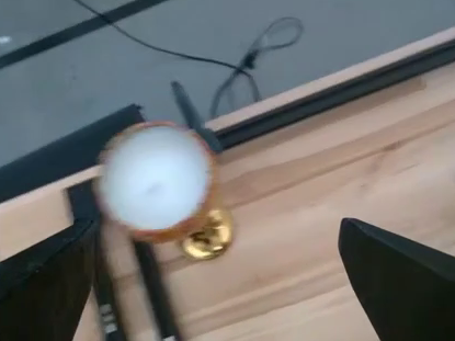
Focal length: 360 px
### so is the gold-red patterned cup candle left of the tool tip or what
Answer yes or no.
yes

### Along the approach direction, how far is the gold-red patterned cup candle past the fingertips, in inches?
2.8

